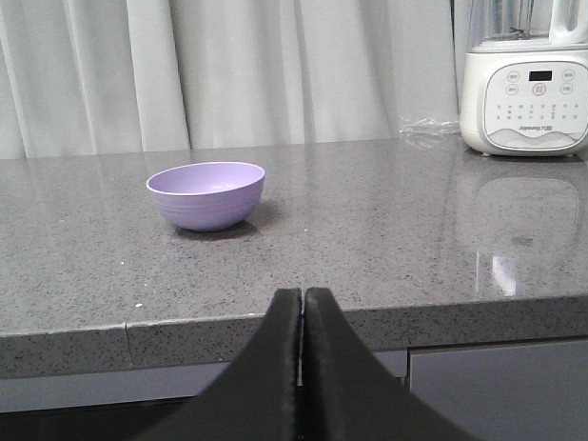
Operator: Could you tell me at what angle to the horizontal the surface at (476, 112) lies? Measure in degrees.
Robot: 88
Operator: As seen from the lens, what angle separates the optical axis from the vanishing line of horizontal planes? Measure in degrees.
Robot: 21
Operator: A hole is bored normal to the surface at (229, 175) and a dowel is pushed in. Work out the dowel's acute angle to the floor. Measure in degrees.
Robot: 18
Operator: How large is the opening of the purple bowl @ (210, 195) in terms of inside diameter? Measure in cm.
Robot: 13
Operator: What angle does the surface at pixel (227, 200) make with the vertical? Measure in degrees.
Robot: 14
